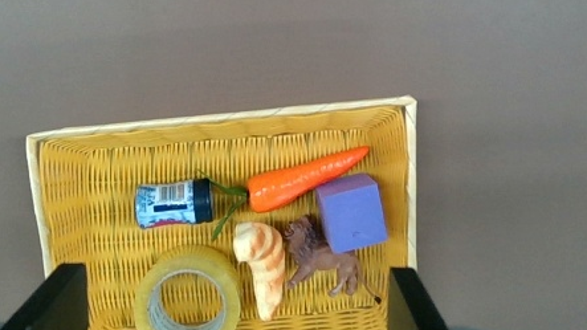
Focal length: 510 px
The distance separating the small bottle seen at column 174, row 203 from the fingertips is 0.382 m.
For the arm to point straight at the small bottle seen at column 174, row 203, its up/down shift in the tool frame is 0.097 m down.
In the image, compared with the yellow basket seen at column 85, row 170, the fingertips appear lower.
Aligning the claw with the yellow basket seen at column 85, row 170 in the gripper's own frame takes 0.195 m left and 0.072 m down.
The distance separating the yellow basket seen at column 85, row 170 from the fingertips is 0.446 m.
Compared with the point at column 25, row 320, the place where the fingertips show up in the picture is higher.
